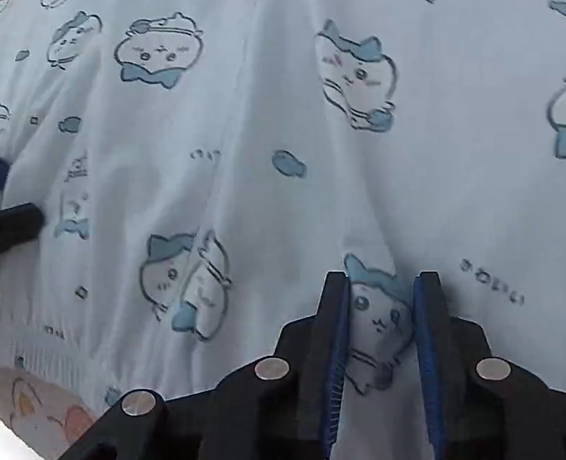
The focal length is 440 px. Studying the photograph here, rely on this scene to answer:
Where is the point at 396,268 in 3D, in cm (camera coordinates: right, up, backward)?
(3.3, -1.1, -12.4)

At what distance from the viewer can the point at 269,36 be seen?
0.505 feet

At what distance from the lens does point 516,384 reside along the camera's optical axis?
68 mm

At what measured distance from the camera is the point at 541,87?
0.12m

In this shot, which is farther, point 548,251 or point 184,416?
point 548,251

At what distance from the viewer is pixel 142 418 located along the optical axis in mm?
74

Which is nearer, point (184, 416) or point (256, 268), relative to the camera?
point (184, 416)

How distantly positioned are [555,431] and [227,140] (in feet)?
0.43

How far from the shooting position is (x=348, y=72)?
0.14m

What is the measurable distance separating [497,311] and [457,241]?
0.02 metres

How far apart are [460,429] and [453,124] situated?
3.75 inches

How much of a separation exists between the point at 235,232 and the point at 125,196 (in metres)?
0.06

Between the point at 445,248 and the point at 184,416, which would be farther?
the point at 445,248

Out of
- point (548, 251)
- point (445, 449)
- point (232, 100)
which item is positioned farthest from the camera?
point (232, 100)

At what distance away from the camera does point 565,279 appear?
4.18 inches

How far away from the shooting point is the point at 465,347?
0.275ft

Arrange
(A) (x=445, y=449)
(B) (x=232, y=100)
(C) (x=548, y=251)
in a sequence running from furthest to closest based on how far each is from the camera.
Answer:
1. (B) (x=232, y=100)
2. (C) (x=548, y=251)
3. (A) (x=445, y=449)

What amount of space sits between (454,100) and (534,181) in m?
0.04

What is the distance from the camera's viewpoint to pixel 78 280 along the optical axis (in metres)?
0.17

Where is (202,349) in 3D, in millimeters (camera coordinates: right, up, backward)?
(-28, -40, -141)

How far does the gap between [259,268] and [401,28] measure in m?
0.10

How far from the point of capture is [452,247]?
120 mm

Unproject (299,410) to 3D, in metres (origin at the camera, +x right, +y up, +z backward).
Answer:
(0.002, -0.033, -0.075)
